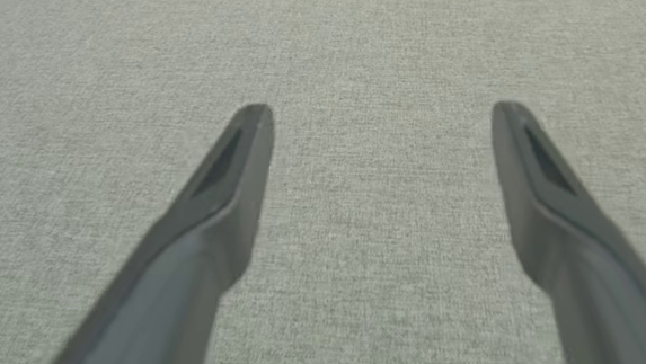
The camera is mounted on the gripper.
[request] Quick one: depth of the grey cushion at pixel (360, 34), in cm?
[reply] Somewhere near 30.3 cm.
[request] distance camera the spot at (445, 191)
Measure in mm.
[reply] Estimated at 225 mm.
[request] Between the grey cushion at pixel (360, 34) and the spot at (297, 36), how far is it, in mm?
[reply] Approximately 36 mm.
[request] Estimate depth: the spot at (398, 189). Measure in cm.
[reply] I'd estimate 22.8 cm.
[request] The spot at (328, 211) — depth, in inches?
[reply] The depth is 8.8 in.
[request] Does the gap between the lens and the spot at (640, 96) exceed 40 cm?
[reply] nope
